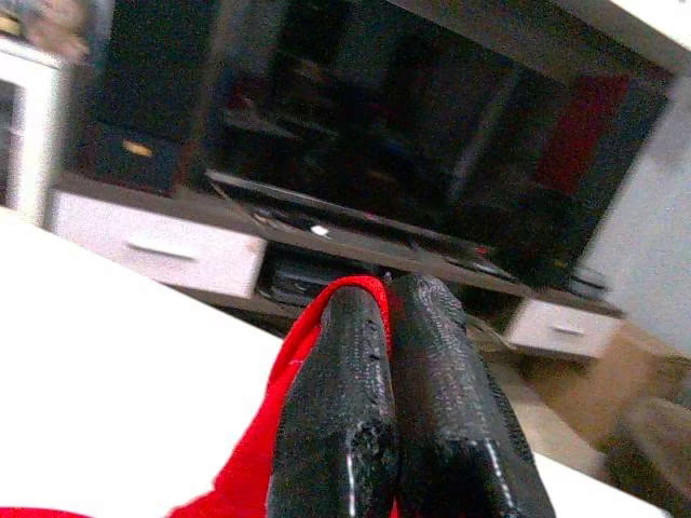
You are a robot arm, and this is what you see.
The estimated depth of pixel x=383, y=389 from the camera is 6.1 cm.
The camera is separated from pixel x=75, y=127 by 101.9 cm.
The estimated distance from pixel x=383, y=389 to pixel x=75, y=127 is 119.9 cm.
